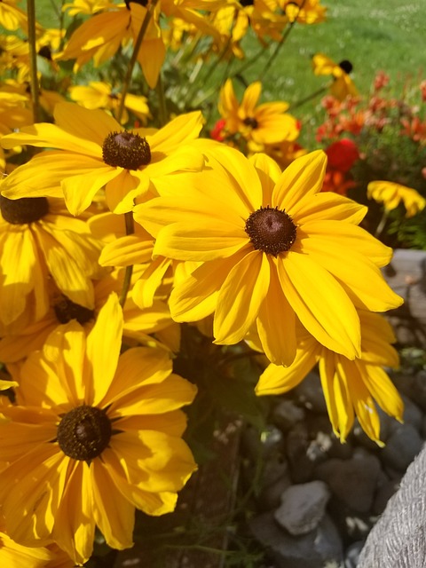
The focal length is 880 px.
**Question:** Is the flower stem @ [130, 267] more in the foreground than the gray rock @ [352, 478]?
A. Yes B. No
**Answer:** A

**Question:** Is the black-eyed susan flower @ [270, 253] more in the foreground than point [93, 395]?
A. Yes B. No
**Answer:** A

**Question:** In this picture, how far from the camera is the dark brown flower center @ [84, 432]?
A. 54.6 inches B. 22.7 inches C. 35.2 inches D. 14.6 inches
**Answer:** D

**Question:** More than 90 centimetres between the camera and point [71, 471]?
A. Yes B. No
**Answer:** B

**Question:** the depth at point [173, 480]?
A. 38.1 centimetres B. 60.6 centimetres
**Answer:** A

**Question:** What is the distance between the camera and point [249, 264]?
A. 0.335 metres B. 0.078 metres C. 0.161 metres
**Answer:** A

